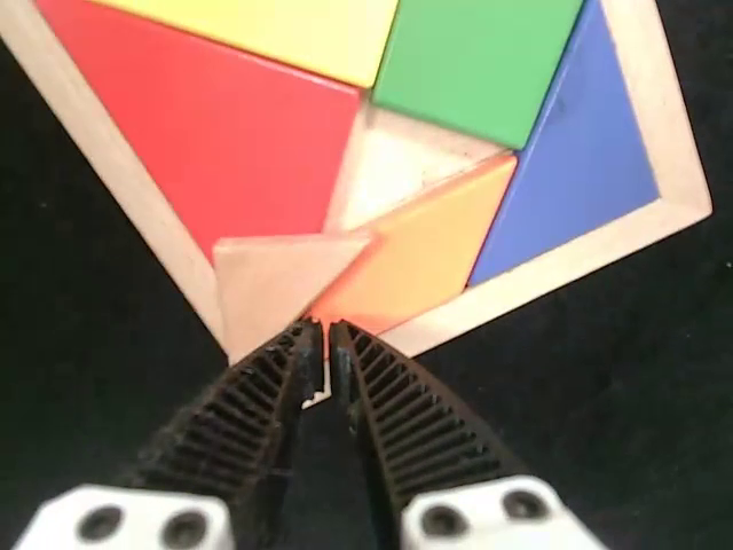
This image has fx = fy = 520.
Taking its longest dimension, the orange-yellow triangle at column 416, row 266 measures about 0.049 m.
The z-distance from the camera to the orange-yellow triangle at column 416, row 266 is 0.124 m.
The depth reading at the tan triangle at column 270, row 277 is 0.122 m.
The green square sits 0.112 m from the camera.
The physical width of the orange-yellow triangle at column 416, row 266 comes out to 0.026 m.
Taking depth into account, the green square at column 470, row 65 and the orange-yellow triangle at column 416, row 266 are 0.046 m apart.
